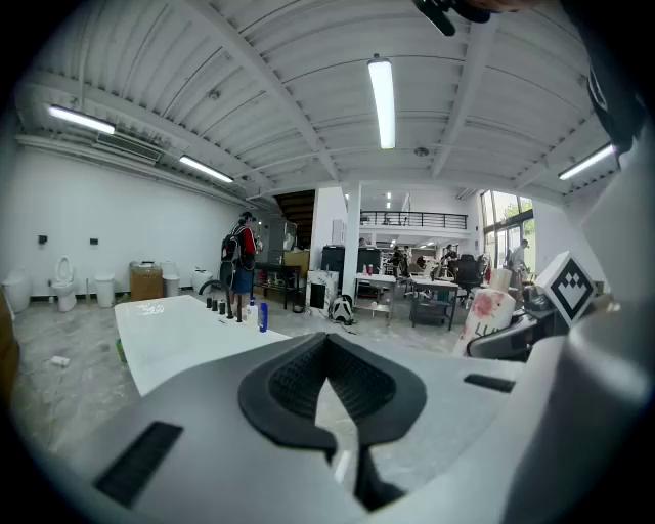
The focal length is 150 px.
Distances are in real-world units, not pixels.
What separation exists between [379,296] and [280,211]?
13.459 ft

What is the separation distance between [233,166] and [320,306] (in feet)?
10.502

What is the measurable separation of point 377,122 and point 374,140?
0.390 meters

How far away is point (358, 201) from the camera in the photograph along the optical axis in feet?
9.594

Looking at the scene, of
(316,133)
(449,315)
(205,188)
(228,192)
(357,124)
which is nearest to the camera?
(357,124)

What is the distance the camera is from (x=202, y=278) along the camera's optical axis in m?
3.055

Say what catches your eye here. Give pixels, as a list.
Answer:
- toilet (62, 281)
- tub (178, 332)

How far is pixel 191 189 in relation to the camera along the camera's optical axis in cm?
279.9

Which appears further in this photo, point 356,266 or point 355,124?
point 356,266

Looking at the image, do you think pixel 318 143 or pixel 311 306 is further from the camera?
pixel 311 306

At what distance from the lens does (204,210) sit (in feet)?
10.889

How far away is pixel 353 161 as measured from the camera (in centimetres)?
263.6

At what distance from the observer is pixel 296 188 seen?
3.487 meters

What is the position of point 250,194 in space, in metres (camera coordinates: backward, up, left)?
(-3.898, 1.835, 2.160)

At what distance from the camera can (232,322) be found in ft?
3.074

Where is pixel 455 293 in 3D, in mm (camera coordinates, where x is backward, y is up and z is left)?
(-2074, -547, -2117)

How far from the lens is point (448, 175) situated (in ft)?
7.616

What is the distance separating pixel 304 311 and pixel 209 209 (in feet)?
11.987
